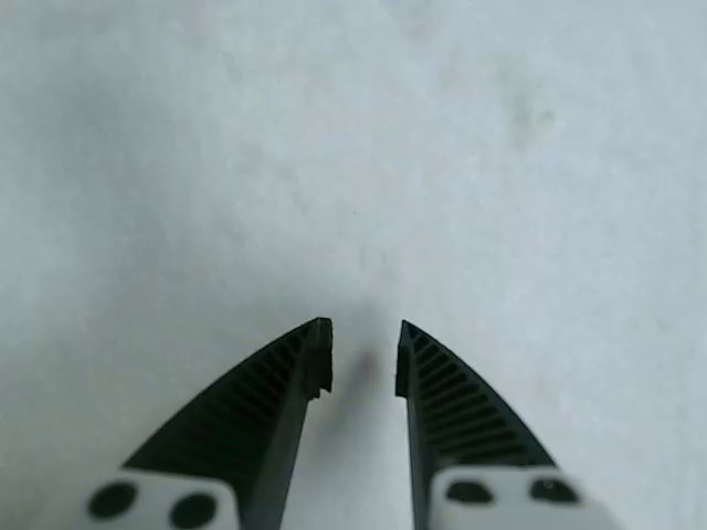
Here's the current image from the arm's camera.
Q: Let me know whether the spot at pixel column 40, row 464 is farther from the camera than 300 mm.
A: no
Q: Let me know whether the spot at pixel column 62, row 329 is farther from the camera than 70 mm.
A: yes
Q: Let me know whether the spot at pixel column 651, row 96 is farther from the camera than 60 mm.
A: yes
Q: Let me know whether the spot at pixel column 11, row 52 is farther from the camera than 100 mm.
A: yes
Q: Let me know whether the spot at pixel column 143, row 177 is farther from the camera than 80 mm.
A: yes
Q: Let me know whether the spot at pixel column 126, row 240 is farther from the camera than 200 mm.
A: no
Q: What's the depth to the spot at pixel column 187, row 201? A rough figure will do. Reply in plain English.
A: The z-distance from the camera to the spot at pixel column 187, row 201 is 141 mm.
